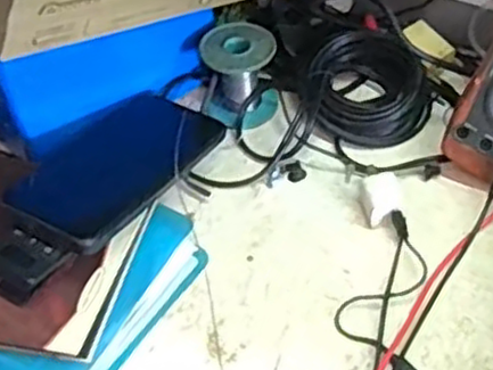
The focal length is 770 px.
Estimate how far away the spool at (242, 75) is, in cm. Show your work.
Endpoints: (237, 21), (238, 129)
True span ~ 8.9 cm
Apparent span = sqrt((238 - 237)**2 + (129 - 21)**2) = 108 px
Depth = focal length * true span / apparent span = 770 * 8.9 / 108 = 63.5 cm
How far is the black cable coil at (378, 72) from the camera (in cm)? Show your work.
Endpoints: (297, 88), (432, 88)
True span ~ 11.1 cm
Apparent span = 432 - 297 = 135 px
Depth = focal length * true span / apparent span = 770 * 11.1 / 135 = 63.3 cm
